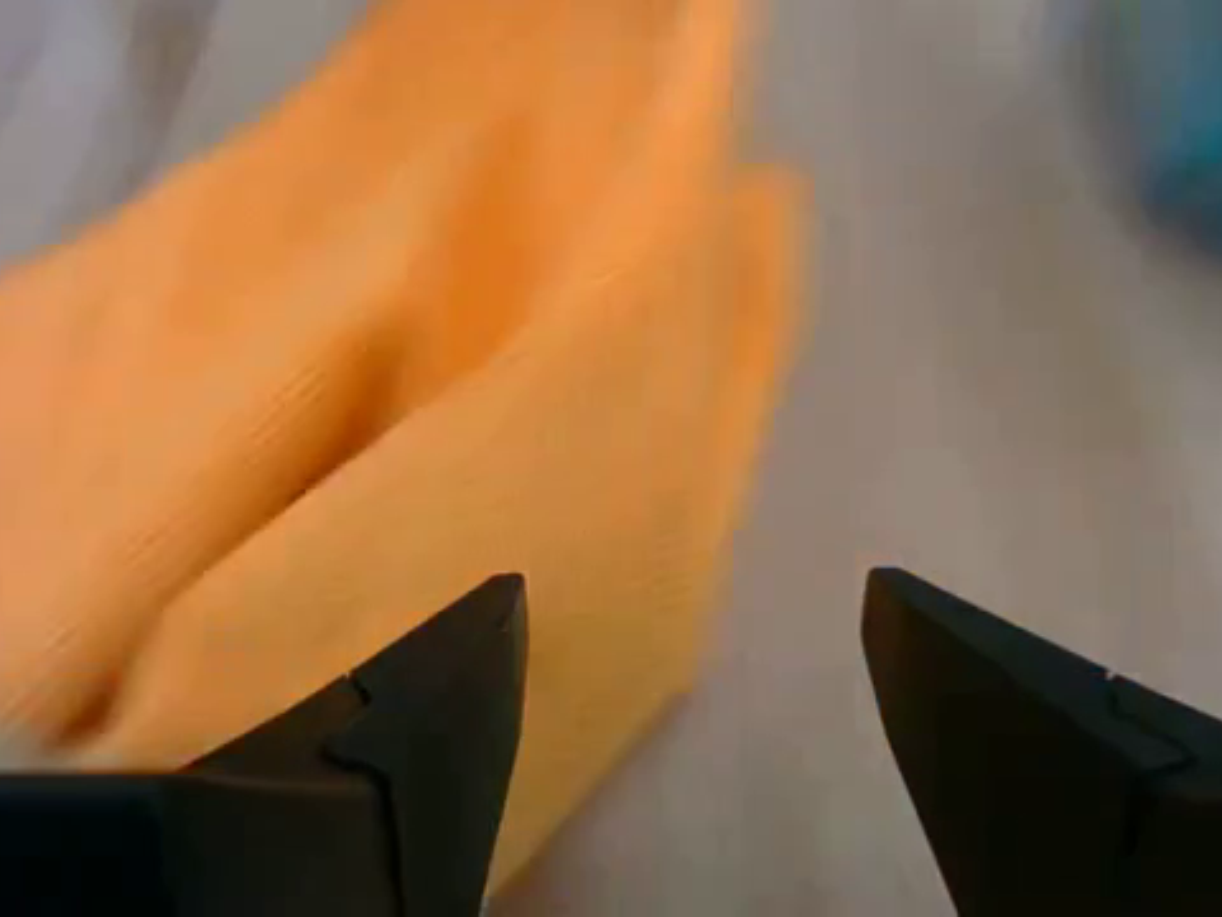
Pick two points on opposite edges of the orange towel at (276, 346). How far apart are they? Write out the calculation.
Actual span: about 17.0 cm
Endpoints: (8, 273), (745, 474)
Span in pixels = sqrt((745 - 8)^2 + (474 - 273)^2) = 764 px
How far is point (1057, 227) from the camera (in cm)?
21.1
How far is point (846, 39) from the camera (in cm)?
25.3
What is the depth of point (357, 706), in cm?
6.8
